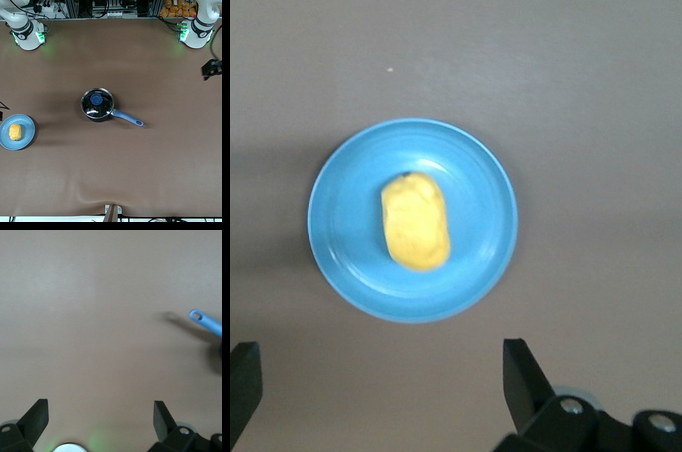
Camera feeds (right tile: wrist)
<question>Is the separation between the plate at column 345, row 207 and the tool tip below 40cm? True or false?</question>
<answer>True.</answer>
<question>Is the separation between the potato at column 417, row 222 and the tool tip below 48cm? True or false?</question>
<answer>True.</answer>
